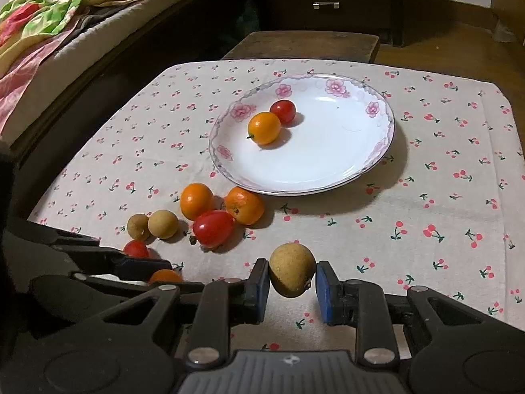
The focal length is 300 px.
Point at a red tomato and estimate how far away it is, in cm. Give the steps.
Location: (213, 227)
Edge pixels: (196, 238), (231, 216)
Apparent size = √((231 - 196)² + (238 - 216)²) = 41 px
Real size ≈ 3.5 cm
Depth = focal length · real size / apparent size = 300 · 3.5 / 41 = 25.6 cm
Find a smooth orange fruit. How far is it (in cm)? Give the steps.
Location: (244, 205)
Edge pixels: (230, 191), (258, 219)
Apparent size = √((258 - 230)² + (219 - 191)²) = 40 px
Real size ≈ 3.4 cm
Depth = focal length · real size / apparent size = 300 · 3.4 / 40 = 25.5 cm
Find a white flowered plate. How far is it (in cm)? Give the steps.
Location: (340, 133)
Edge pixels: (209, 146), (393, 122)
Apparent size = √((393 - 209)² + (146 - 122)²) = 186 px
Real size ≈ 18.1 cm
Depth = focal length · real size / apparent size = 300 · 18.1 / 186 = 29.2 cm
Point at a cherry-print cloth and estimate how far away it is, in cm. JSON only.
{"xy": [440, 216], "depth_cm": 23.3}
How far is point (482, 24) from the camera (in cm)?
102.9
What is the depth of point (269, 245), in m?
0.248
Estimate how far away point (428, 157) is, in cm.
27.5
